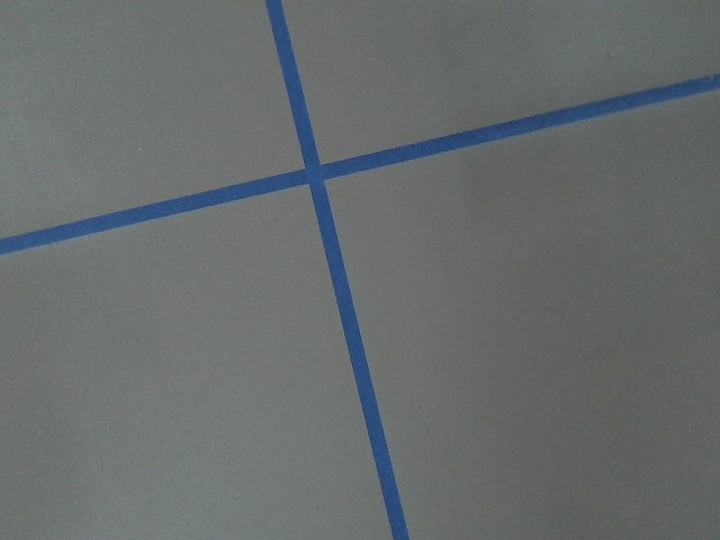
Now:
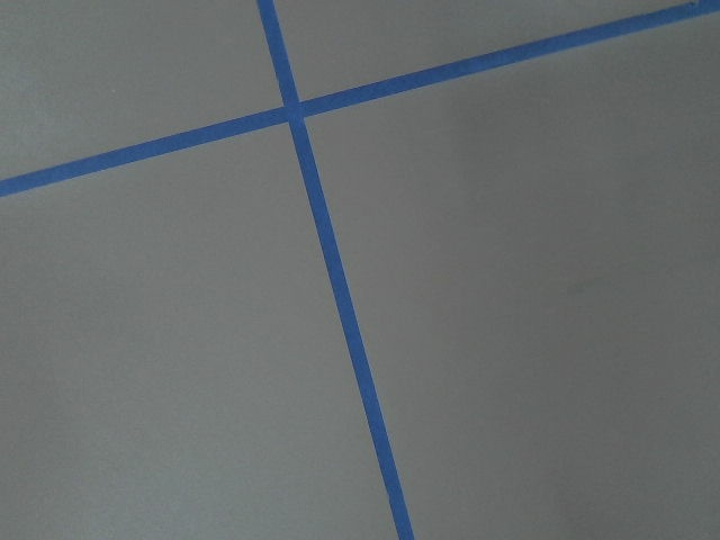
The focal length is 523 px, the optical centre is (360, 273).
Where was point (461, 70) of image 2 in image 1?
[480, 137]
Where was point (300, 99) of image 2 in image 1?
[321, 162]
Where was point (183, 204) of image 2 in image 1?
[202, 261]
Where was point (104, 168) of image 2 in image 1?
[126, 224]
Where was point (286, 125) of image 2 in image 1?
[306, 186]
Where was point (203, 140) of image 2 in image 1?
[224, 199]
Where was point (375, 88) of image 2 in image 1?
[394, 153]
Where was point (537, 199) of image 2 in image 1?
[554, 265]
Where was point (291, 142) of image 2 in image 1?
[311, 203]
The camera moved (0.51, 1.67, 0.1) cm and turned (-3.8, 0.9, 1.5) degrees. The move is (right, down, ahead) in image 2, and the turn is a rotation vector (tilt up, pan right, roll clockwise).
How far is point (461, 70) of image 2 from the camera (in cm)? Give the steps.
Match in image 1: (480, 137)
Lens distortion: small
Without the rotation = (480, 137) rotated by (3.8, -0.9, -1.5) degrees = (470, 97)
Parallax in y = 97 - 70 = 27 px
Pixels from centre = 97 - 273 = -176 px
Depth = (focal length * move down - pixels from centre * move ahead) / parallax = (523 * 1.67 - (-176) * 0.1) / 27 = (873.41 - (-17.6)) / 27 = 891.01 / 27 = 33.0 cm
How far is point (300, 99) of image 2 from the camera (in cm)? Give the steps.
Match in image 1: (321, 162)
Lens distortion: small
Without the rotation = (321, 162) rotated by (3.8, -0.9, -1.5) degrees = (309, 126)
Parallax in y = 126 - 99 = 27 px
Pixels from centre = 126 - 273 = -147 px
Depth = (focal length * move down - pixels from centre * move ahead) / parallax = (523 * 1.67 - (-147) * 0.1) / 27 = (873.41 - (-14.7)) / 27 = 888.11 / 27 = 32.9 cm
